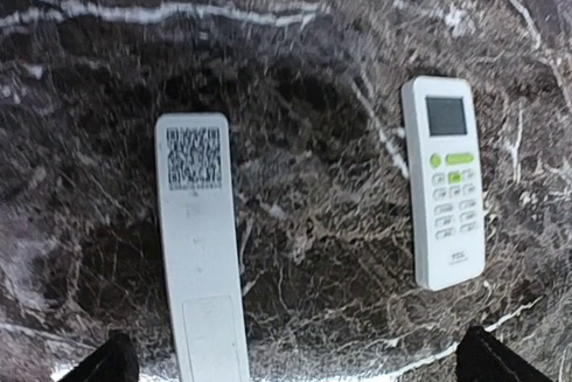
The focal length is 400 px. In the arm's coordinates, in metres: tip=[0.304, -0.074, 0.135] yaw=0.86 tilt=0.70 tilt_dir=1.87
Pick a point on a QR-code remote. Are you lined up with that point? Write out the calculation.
QR-code remote: pixel (195, 167)
Spot straight below the gripper: (215, 289)
Error right in the picture ~ -0.009 m
Error up in the picture ~ 0.058 m
Picture right, in the arm's axes = (cos(yaw), sin(yaw)) = (cos(0.86), sin(0.86)) = (0.652, 0.758)
Picture up, in the arm's axes = (-sin(yaw), cos(yaw)) = (-0.758, 0.652)
Move = error right * picture right + error up * picture up = -0.009 * (0.652, 0.758) + 0.058 * (-0.758, 0.652) = (-0.050, 0.031) m
New position = tip + move = (0.304, -0.074) + (-0.050, 0.031) = (0.254, -0.043) m
Distance to move = sqrt((-0.050)**2 + 0.031**2) = 0.059 m
Lined up (within 0.02 m)? 0.059 >= 0.02, so no
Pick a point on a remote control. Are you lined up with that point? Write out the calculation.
Remote control: pixel (438, 103)
Spot straight below the gripper: (215, 289)
Error right in the picture ~ 0.145 m
Error up in the picture ~ 0.103 m
Picture right, in the arm's axes = (cos(yaw), sin(yaw)) = (cos(0.86), sin(0.86)) = (0.652, 0.758)
Picture up, in the arm's axes = (-sin(yaw), cos(yaw)) = (-0.758, 0.652)
Move = error right * picture right + error up * picture up = 0.145 * (0.652, 0.758) + 0.103 * (-0.758, 0.652) = (0.016, 0.177) m
New position = tip + move = (0.304, -0.074) + (0.016, 0.177) = (0.320, 0.103) m
Distance to move = sqrt(0.016**2 + 0.177**2) = 0.178 m
Lined up (within 0.02 m)? 0.178 >= 0.02, so no
